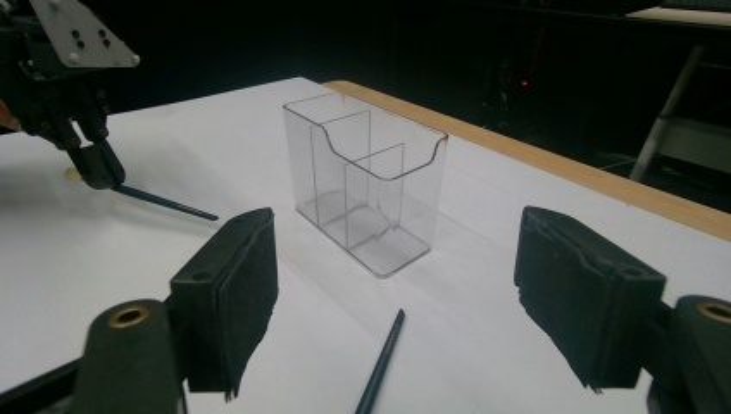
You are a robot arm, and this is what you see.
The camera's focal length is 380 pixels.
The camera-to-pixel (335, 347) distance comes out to 235 millimetres.
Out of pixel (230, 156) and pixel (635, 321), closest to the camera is pixel (635, 321).
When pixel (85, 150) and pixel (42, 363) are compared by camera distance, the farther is pixel (85, 150).
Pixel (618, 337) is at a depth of 67 millimetres.
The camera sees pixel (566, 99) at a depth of 1689 millimetres.
